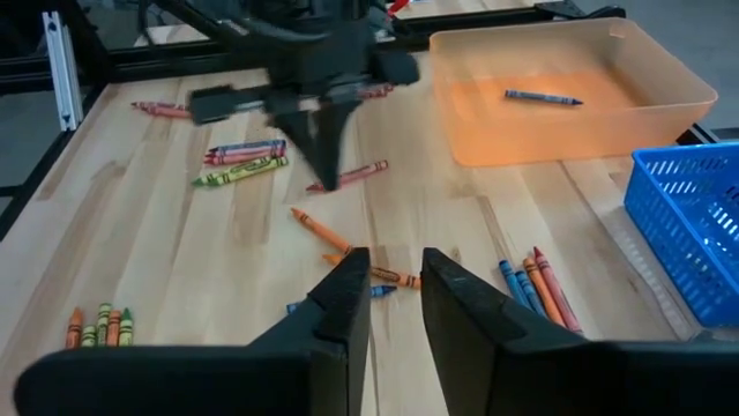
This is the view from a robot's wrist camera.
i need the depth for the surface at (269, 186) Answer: 15.9 inches
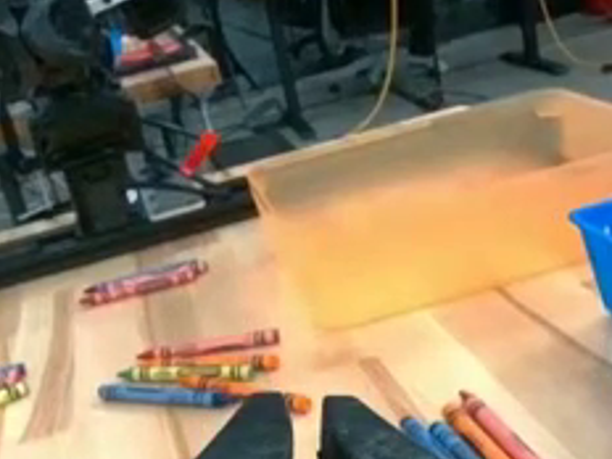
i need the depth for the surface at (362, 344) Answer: 19.6 inches
